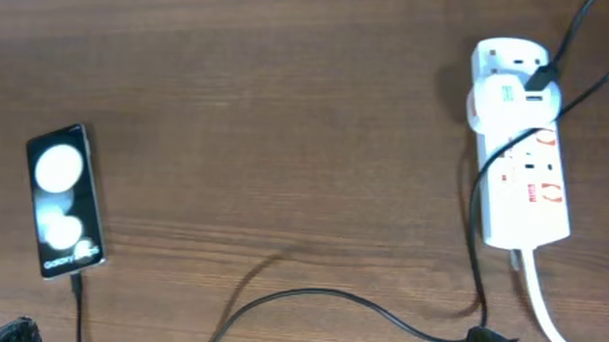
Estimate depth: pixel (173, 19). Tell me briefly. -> 524 mm.
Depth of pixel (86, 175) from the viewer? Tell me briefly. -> About 451 mm from the camera.
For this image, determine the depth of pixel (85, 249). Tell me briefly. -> Depth: 423 mm.
